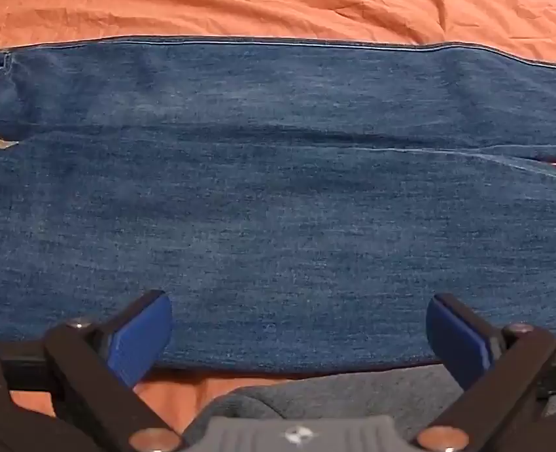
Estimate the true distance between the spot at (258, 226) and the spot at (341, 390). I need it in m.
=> 0.154
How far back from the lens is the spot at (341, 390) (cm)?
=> 29.0
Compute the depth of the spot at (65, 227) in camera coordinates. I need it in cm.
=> 39.4
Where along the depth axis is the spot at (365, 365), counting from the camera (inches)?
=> 12.5
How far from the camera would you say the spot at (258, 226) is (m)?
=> 0.392
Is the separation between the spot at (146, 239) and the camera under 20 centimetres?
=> no
